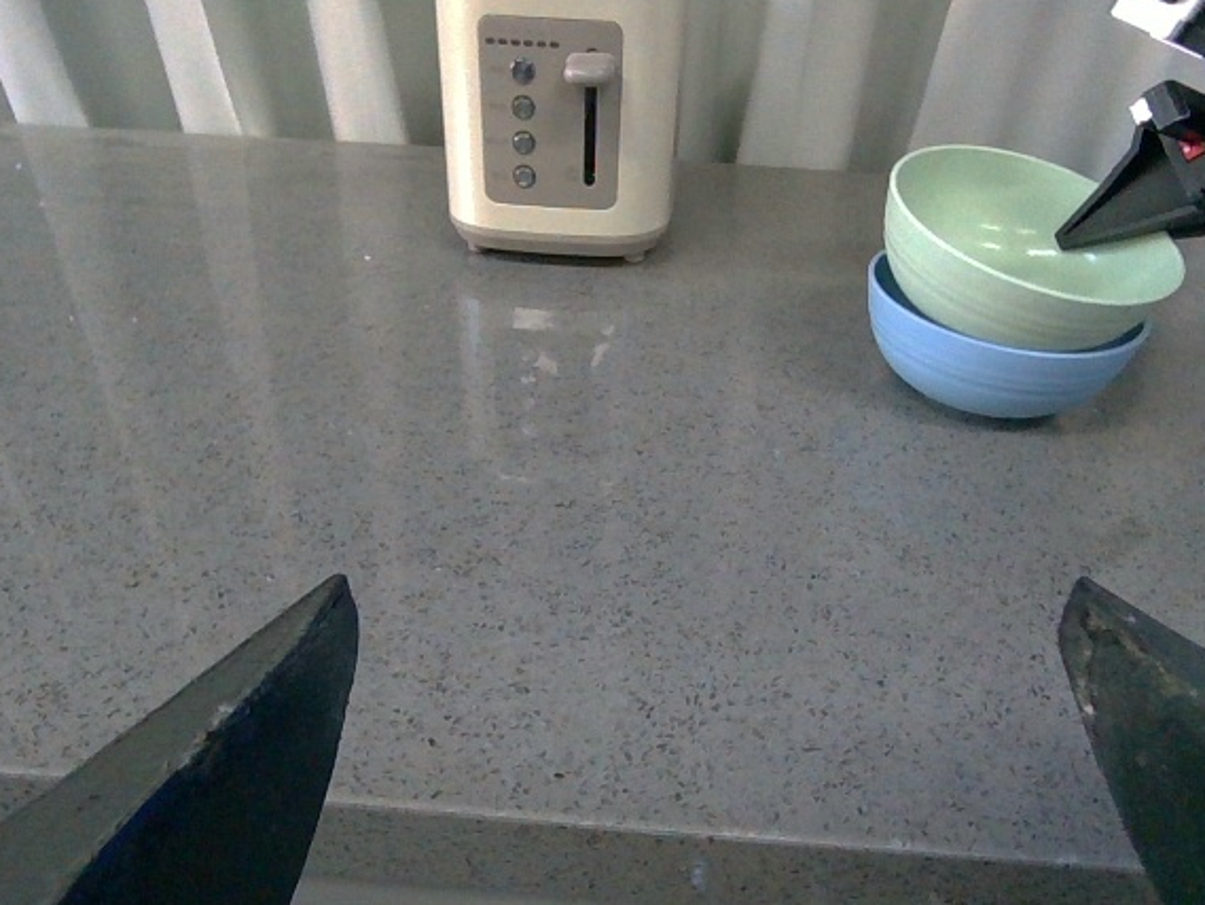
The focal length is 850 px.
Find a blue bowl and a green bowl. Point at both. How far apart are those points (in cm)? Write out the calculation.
Blue bowl: at (977, 376), depth ≈ 38.3 cm
Green bowl: at (977, 215), depth ≈ 45.6 cm
Difference across the image ≈ 9.7 cm
Depth difference = 45.6 - 38.3 = 7.3 cm
Straight-line distance = sqrt(difference across the image^2 + depth difference^2) = sqrt(9.7^2 + 7.3^2) = 12.1 cm
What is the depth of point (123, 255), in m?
0.561
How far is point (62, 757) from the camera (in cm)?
24.3
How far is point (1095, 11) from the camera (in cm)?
71.8
